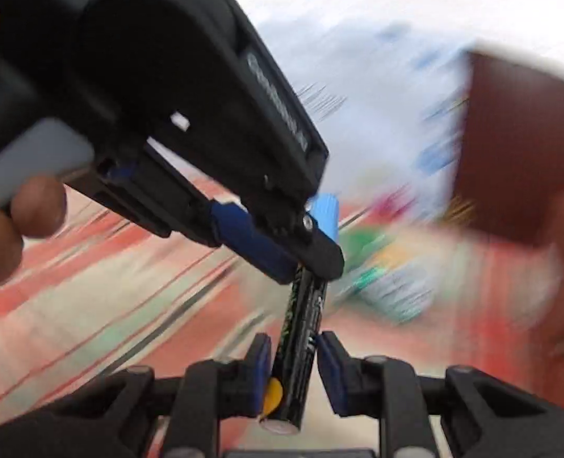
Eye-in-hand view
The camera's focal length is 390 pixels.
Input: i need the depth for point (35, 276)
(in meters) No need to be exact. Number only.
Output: 0.27
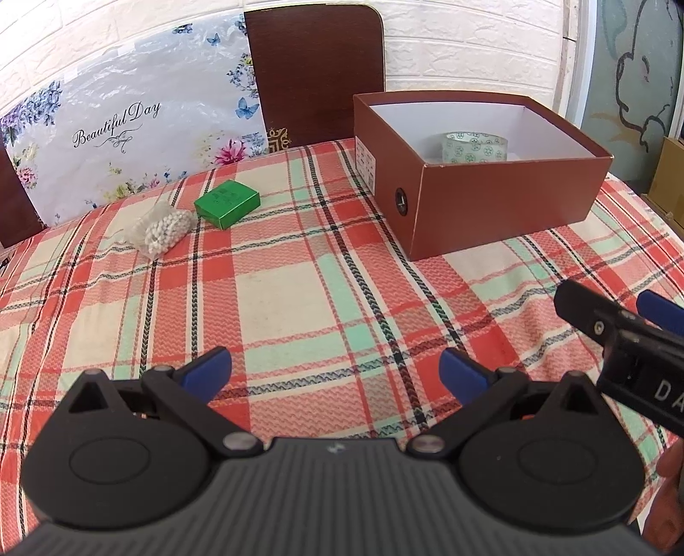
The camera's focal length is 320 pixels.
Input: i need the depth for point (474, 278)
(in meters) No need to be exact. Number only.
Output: 0.26
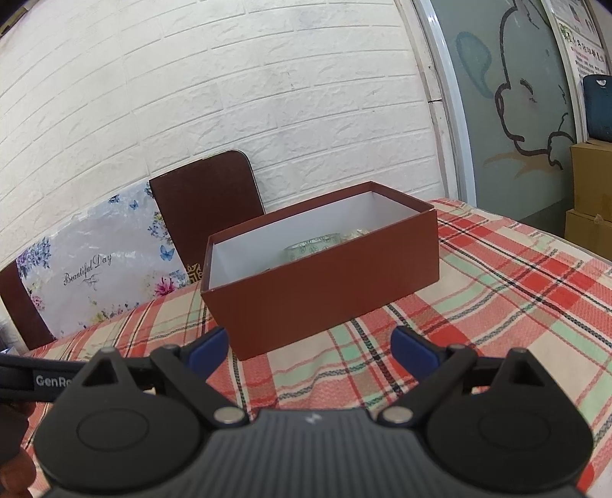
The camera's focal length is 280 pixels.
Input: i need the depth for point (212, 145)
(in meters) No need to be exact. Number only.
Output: 0.51
